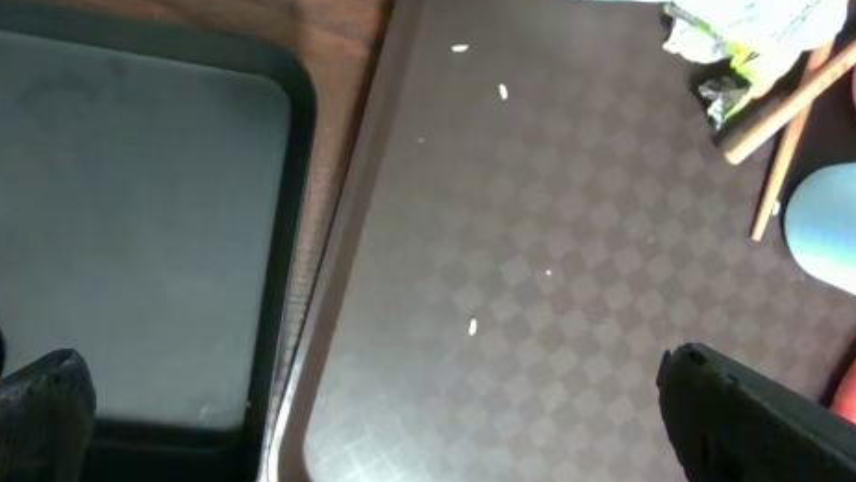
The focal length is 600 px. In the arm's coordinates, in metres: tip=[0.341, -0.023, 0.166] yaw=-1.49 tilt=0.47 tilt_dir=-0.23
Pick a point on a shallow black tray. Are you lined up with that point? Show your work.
Shallow black tray: at (47, 156)
Going straight down, the gripper lands at: (315, 238)
Offset right in the image ≈ -0.113 m
Offset up in the image ≈ 0.035 m
Image right, in the arm's axes = (cos(yaw), sin(yaw)) = (cos(-1.49), sin(-1.49)) = (0.081, -0.997)
Image up, in the arm's axes = (-sin(yaw), cos(yaw)) = (0.997, 0.081)
Move = offset right × image right + offset up × image up = -0.113 × (0.081, -0.997) + 0.035 × (0.997, 0.081) = (0.026, 0.115) m
Target = tip + move = (0.341, -0.023) + (0.026, 0.115) = (0.367, 0.092) m
Distance to move = √(0.026² + 0.115²) = 0.118 m
Lined up (within 0.02 m)? 0.118 ≥ 0.02, so no
